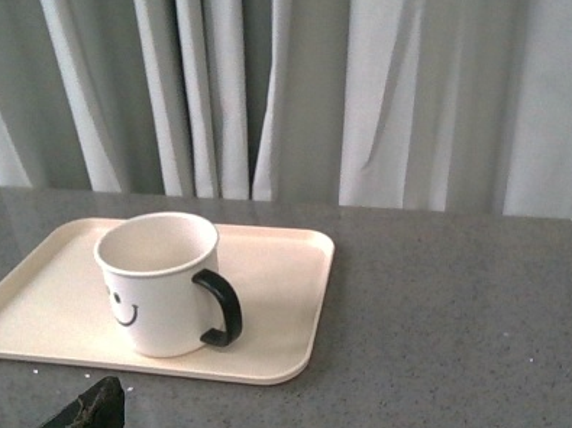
1. How far does the hand have to reach forward to get level with the mug at (173, 302)? Use inches.
10.8 inches from the fingertips.
2. Does the mug at (173, 302) lie left or right of the jaws?
Left, no doubt.
